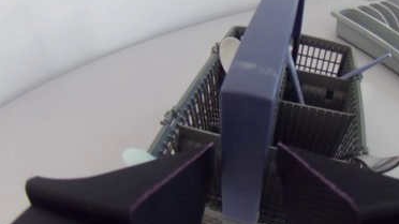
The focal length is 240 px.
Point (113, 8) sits 45.6 centimeters from the camera.
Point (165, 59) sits 45.8 centimeters from the camera.
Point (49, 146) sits 33.8 centimeters from the camera.
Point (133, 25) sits 50.2 centimeters from the camera.
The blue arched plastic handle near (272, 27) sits 8.6 centimeters from the camera.
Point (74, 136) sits 34.7 centimeters from the camera.
